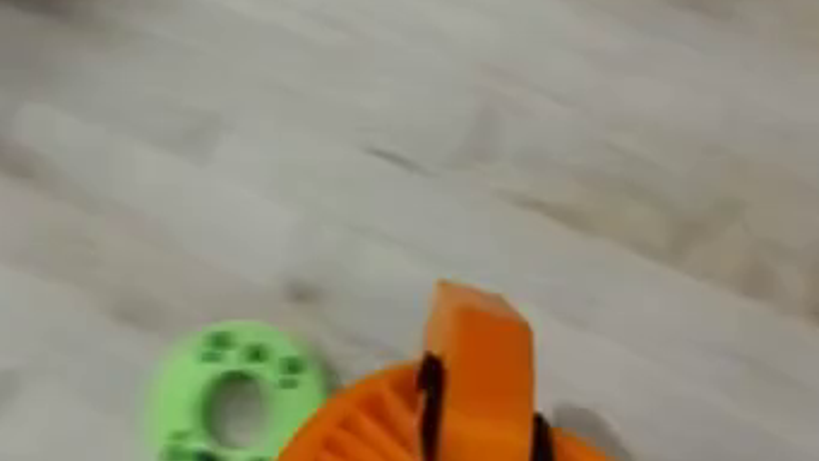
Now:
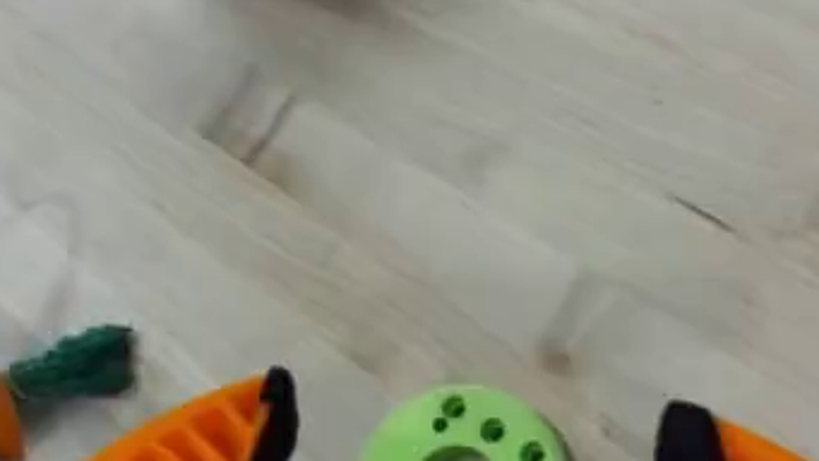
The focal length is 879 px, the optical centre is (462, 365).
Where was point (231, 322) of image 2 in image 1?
out of view
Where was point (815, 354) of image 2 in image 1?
[491, 253]
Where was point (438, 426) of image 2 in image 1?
[209, 358]
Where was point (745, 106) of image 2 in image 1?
[412, 70]
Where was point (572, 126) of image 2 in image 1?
[277, 98]
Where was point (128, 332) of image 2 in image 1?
out of view
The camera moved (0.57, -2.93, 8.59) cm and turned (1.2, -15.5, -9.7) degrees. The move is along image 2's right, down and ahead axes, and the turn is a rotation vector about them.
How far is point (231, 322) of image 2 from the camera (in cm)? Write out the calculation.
In image 1: out of view, so can't triangulate
Estimated depth ≈ 41.9 cm
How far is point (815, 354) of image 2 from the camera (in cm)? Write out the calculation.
In image 1: (491, 253)
Lens distortion: small
With the camera's turn undone = (491, 253) rotated by (-1.2, 15.5, 9.7) degrees = (754, 294)
Disparity in x = 754 − 815 = -61 px
Pixels from centre = 754 − 462 = 292 px
Depth = (focal length × move right − pixels from centre × move ahead) ÷ disparity = (879 × 0.57 − 292 × 8.59) ÷ (-61) = (501.03 − 2508.28) ÷ (-61) = -2007.25 ÷ (-61) = 32.9 cm
